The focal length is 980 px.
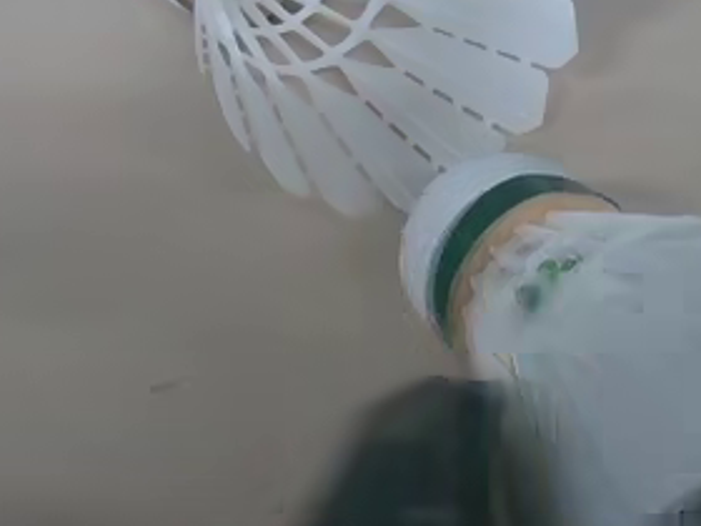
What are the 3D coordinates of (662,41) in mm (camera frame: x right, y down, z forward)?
(53, -38, 167)

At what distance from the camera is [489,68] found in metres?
0.151

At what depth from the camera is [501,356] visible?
0.336ft

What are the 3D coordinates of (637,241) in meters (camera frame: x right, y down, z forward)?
(0.029, -0.002, 0.099)

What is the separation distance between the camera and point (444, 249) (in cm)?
12.0

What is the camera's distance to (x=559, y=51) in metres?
0.151

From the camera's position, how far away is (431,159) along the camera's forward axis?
15.1 centimetres

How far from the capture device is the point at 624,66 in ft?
0.548

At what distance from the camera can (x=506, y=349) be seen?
0.102 m

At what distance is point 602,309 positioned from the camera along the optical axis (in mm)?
93

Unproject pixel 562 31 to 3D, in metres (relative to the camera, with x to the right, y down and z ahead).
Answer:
(0.033, -0.036, 0.152)

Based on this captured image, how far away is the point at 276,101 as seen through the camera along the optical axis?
0.510ft
